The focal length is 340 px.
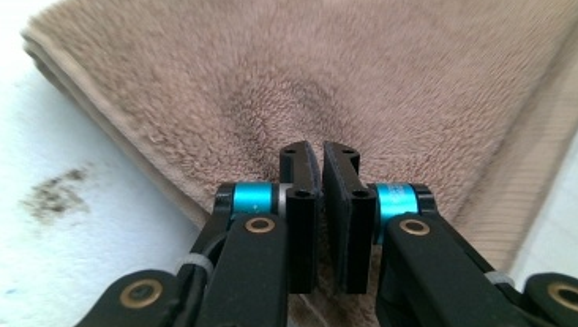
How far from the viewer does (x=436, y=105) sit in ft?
0.502

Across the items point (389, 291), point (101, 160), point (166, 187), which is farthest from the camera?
point (101, 160)

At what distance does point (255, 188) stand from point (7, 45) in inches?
6.25

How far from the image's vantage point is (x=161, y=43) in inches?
5.07

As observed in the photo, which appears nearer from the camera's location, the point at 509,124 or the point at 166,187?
the point at 166,187

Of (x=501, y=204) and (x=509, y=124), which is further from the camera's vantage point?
(x=509, y=124)

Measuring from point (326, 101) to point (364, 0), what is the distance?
81mm

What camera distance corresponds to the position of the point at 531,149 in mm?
142

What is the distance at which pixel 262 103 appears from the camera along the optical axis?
13.1 cm

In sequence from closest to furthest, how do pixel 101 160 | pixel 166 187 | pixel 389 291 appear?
pixel 389 291 → pixel 166 187 → pixel 101 160

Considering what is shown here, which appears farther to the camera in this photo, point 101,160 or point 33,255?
point 101,160

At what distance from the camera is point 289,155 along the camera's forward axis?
98mm

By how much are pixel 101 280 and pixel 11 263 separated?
30 mm

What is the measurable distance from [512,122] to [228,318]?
0.484ft

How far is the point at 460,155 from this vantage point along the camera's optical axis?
127 mm

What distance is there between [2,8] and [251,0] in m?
0.129

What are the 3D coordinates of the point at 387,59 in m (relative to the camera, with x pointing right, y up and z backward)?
(0.049, 0.052, -0.170)

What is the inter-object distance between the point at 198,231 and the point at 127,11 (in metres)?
0.086

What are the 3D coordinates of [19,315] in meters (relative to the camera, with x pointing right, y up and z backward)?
(-0.082, -0.046, -0.104)

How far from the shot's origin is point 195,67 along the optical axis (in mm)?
132

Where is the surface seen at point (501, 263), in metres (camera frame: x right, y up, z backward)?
(0.066, -0.031, -0.107)

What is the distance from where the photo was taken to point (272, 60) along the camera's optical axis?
5.81 inches

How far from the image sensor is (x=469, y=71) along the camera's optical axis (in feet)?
0.550
